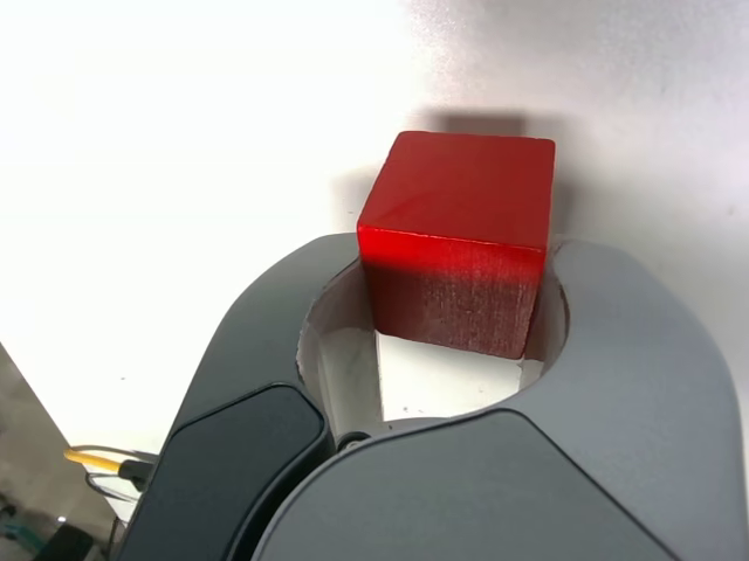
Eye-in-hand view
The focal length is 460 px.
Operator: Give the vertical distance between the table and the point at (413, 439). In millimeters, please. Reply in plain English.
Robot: Relative to the table, the height of the point at (413, 439) is 115 millimetres.
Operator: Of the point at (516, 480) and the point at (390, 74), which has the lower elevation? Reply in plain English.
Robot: Of the point at (516, 480) and the point at (390, 74), the point at (390, 74) is lower.
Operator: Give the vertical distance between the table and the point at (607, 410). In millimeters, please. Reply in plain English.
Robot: Relative to the table, the height of the point at (607, 410) is 106 millimetres.
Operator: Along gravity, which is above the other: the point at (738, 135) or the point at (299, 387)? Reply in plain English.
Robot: Of the point at (738, 135) and the point at (299, 387), the point at (299, 387) is higher.
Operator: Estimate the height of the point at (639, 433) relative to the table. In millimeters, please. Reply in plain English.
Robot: Relative to the table, the height of the point at (639, 433) is 109 millimetres.
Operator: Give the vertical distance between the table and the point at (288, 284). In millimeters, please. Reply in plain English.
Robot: Measured up from the table, the point at (288, 284) is at 80 millimetres.
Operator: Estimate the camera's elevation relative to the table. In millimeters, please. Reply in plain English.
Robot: The lens's height over the table is 150 millimetres.
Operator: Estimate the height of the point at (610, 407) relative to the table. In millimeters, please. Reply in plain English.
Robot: The point at (610, 407) is 105 millimetres above the table.
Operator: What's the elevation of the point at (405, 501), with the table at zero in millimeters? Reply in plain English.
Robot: The point at (405, 501) is 123 millimetres above the table.
